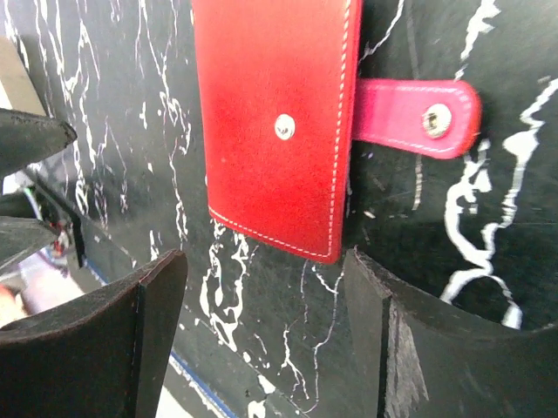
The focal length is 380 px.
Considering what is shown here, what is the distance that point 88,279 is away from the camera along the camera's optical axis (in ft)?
1.395

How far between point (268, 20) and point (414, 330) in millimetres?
110

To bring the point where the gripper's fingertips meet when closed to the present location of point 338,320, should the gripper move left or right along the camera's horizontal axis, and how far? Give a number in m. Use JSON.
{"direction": "right", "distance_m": 0.034}

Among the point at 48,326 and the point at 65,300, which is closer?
the point at 48,326

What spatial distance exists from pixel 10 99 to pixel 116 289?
1.184 ft

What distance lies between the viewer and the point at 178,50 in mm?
204

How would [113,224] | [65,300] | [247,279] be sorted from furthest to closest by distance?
1. [65,300]
2. [113,224]
3. [247,279]

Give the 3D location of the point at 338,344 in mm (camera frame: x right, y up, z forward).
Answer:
(29, -65, 181)

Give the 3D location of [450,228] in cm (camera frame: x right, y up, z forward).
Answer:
(5.9, -0.7, 12.8)

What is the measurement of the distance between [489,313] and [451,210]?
0.038 meters

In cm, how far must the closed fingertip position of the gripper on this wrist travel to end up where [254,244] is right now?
5.5

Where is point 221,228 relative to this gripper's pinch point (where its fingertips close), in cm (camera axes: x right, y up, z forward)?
(-2.7, 0.8, 7.2)

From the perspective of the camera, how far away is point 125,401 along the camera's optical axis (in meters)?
0.090

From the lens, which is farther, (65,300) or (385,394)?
(65,300)

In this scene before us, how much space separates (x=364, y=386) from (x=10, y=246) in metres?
0.154

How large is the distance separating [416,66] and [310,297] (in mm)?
114

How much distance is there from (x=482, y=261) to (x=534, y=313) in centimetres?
2.1

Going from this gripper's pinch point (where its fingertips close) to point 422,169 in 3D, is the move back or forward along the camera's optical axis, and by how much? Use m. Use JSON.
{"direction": "back", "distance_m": 0.020}

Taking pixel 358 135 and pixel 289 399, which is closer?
pixel 358 135

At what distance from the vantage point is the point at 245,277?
0.218 meters

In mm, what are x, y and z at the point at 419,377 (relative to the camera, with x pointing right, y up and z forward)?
(27, -32, 71)

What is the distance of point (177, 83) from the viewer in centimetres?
21.3

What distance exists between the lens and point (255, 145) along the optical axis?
0.154m

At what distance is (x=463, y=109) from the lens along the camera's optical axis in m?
0.099

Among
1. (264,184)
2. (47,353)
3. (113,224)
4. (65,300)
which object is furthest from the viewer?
(65,300)

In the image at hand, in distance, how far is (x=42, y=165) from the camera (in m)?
0.438

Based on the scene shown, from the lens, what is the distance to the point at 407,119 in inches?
4.44
